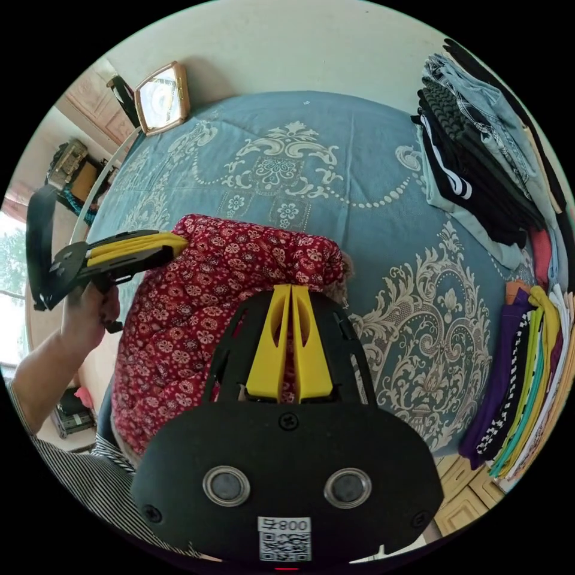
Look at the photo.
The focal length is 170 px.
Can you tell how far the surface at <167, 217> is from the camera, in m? Its depth is about 0.380 meters.
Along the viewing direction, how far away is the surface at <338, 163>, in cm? Around 32.0 centimeters.
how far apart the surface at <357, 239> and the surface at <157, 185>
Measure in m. Approximately 0.670 meters.
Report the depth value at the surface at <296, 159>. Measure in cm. Maybe 34.0 centimeters.
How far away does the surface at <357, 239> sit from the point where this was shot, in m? It's about 0.290 meters away.
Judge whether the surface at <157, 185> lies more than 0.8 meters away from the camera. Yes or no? no
